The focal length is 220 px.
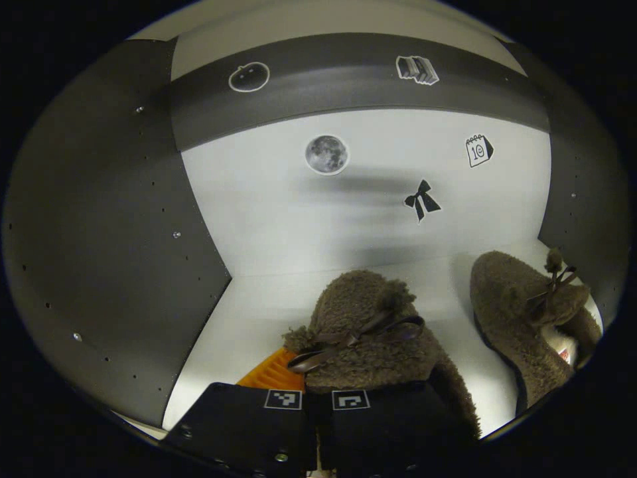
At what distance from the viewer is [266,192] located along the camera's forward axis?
0.202 meters

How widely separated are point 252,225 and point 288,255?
58 mm

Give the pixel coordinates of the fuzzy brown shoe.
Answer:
(369, 335)

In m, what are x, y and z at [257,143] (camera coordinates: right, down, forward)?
(-0.057, -0.102, 0.174)

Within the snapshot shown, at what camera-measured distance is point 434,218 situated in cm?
20.7

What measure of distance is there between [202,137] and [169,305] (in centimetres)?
19.0

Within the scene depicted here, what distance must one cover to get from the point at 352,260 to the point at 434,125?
0.624ft

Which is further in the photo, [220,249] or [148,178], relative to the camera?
[220,249]

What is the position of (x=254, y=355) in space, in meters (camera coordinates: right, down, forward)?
(-0.061, 0.125, 0.166)

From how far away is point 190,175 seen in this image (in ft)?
0.632

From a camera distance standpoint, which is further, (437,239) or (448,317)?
(437,239)

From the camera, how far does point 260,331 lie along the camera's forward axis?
7.63 inches

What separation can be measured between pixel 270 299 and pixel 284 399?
184 millimetres

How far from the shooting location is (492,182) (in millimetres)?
176

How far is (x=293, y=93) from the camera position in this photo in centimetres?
14.7

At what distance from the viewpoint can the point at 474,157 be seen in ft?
0.540

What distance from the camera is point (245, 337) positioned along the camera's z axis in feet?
0.614
